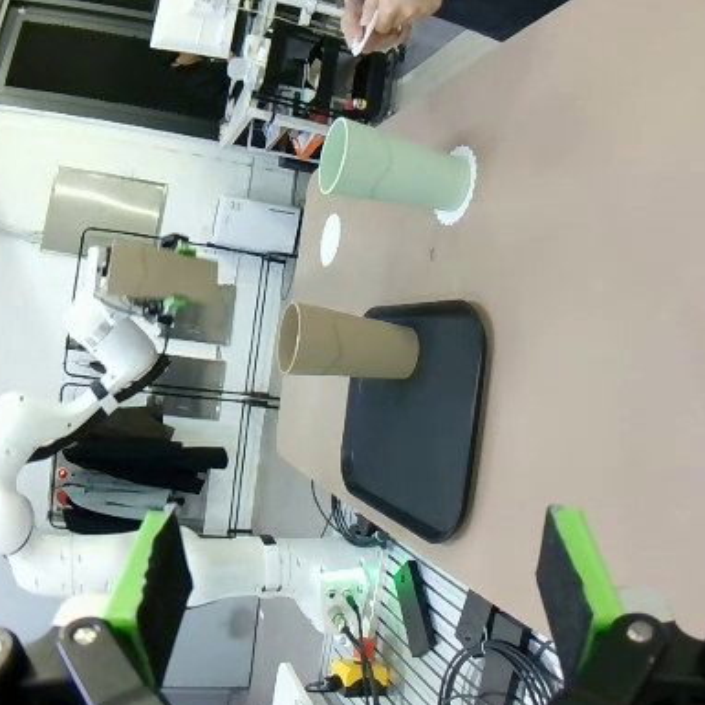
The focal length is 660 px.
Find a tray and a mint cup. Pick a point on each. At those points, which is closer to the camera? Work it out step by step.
Tray: pixel (420, 431), depth ≈ 76.9 cm
Mint cup: pixel (390, 173), depth ≈ 68.9 cm
Depths: 68.9 < 76.9
Closer: mint cup
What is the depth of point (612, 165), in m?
0.506
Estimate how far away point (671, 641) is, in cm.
9.2
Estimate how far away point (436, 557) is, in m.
0.689
